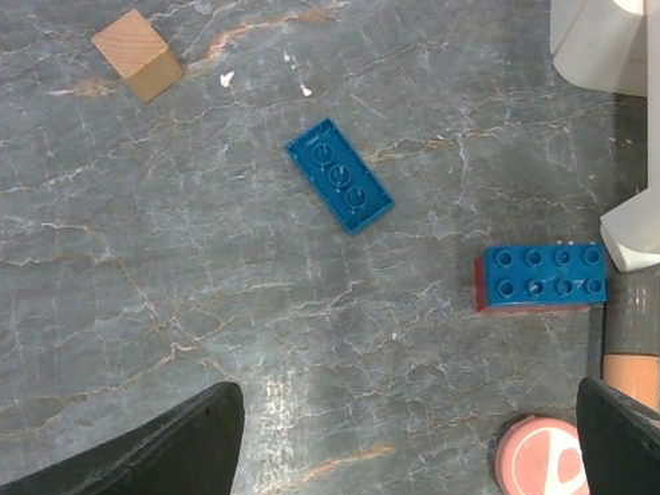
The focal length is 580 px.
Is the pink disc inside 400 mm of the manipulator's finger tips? yes
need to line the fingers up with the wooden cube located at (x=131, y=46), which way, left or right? left
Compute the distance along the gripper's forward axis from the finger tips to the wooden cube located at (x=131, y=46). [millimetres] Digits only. 235
